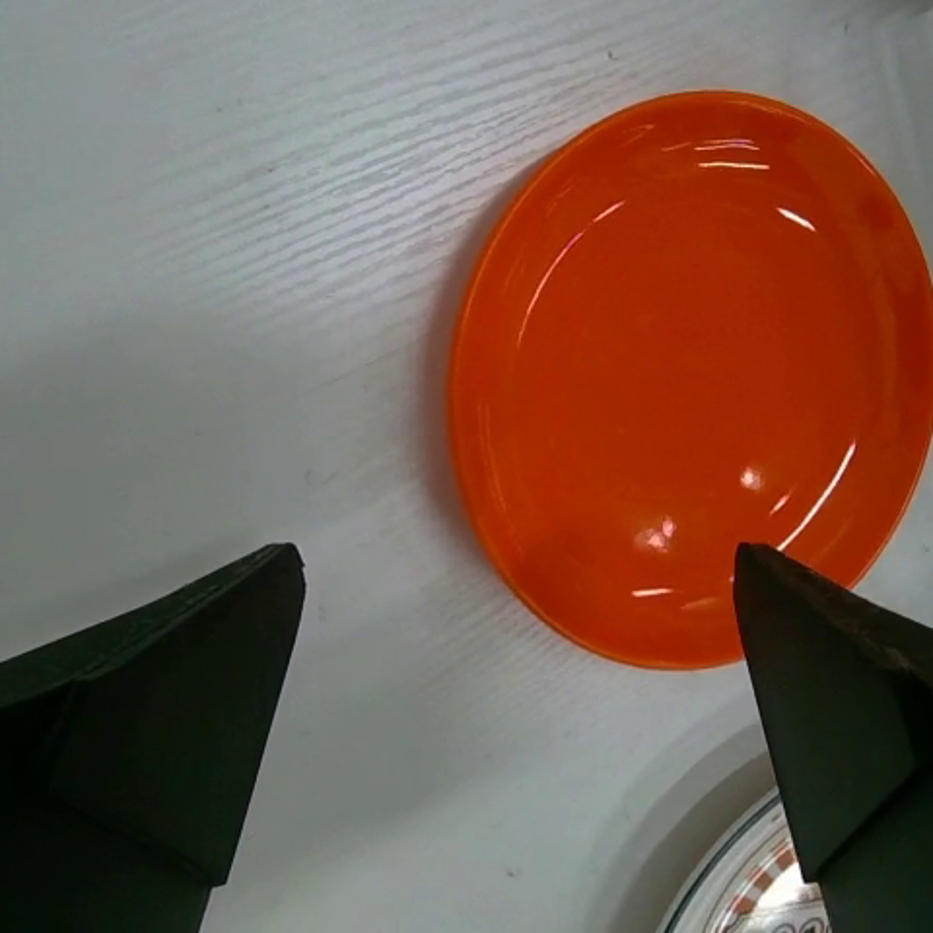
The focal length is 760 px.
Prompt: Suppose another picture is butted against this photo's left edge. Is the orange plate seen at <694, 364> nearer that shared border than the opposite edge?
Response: No.

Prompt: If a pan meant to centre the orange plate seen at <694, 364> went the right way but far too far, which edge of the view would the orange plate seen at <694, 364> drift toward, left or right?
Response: Left.

